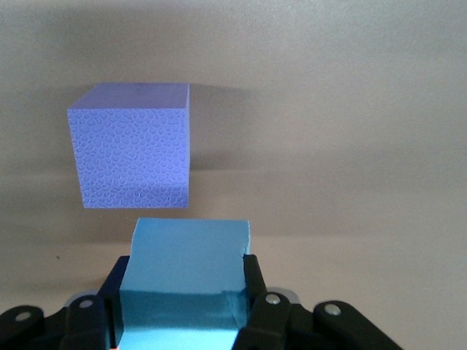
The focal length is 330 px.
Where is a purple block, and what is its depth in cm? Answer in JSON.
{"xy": [129, 127], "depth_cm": 16.1}
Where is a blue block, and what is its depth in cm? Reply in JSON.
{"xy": [182, 290], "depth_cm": 12.9}
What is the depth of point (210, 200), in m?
0.252
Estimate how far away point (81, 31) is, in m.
0.200
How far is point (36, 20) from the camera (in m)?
0.197
